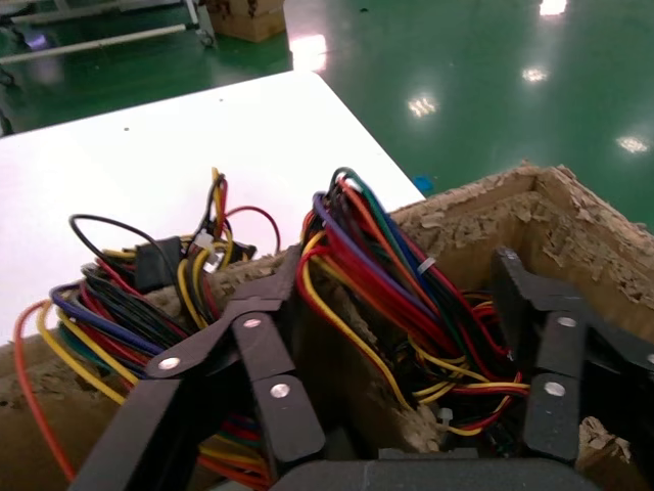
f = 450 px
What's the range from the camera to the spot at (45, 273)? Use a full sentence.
Relative to the camera, the spot at (45, 273) sits at a depth of 0.58 m.

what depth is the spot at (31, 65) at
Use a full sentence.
The range from the camera to the spot at (31, 65) is 2.68 m.

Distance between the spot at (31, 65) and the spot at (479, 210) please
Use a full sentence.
The spot at (479, 210) lies at a distance from the spot at (31, 65) of about 3.18 m.

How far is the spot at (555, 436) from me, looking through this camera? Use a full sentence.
The distance from the camera to the spot at (555, 436) is 0.07 m.

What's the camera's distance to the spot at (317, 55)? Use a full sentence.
The spot at (317, 55) is at a depth of 2.48 m.

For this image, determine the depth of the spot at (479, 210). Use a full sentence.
The depth at the spot at (479, 210) is 0.21 m.

